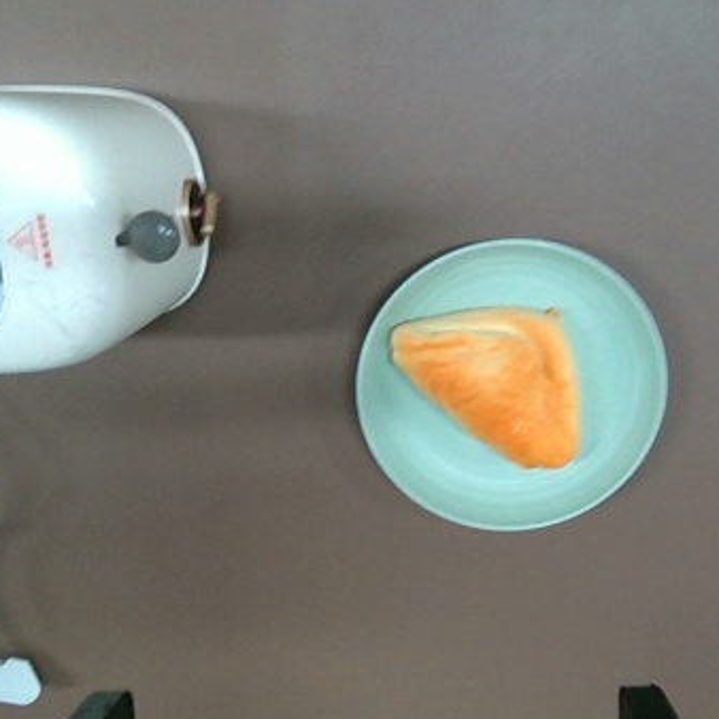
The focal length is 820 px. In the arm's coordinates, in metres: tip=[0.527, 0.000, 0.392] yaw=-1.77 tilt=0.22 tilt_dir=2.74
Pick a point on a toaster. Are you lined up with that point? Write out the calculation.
Toaster: pixel (67, 294)
Spot straight below the gripper: (450, 275)
Offset right in the image ≈ -0.169 m
Offset up in the image ≈ 0.026 m, after correcting for the viewing angle (in raw pixels, the point is below the landing spot)
Image right, in the arm's axes = (cos(yaw), sin(yaw)) = (cos(-1.77), sin(-1.77)) = (-0.198, -0.980)
Image up, in the arm's axes = (-sin(yaw), cos(yaw)) = (0.980, -0.198)
Move = offset right * image right + offset up * image up = -0.169 * (-0.198, -0.980) + 0.026 * (0.980, -0.198) = (0.059, 0.160) m
New position = tip + move = (0.527, 0.000) + (0.059, 0.160) = (0.586, 0.160) m
Length of the move = sqrt(0.059^2 + 0.160^2) = 0.171 m
Lined up (within 0.02 m)? 0.171 >= 0.02, so no
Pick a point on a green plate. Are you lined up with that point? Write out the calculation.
Green plate: pixel (617, 318)
Spot straight below the gripper: (450, 275)
Offset right in the image ≈ 0.108 m
Offset up in the image ≈ -0.028 m
Image right, in the arm's axes = (cos(yaw), sin(yaw)) = (cos(-1.77), sin(-1.77)) = (-0.198, -0.980)
Image up, in the arm's axes = (-sin(yaw), cos(yaw)) = (0.980, -0.198)
Move = offset right * image right + offset up * image up = 0.108 * (-0.198, -0.980) + (-0.028) * (0.980, -0.198) = (-0.049, -0.100) m
New position = tip + move = (0.527, 0.000) + (-0.049, -0.100) = (0.478, -0.100) m
Length of the move = sqrt((-0.049)^2 + (-0.100)^2) = 0.111 m
Lined up (within 0.02 m)? 0.111 >= 0.02, so no
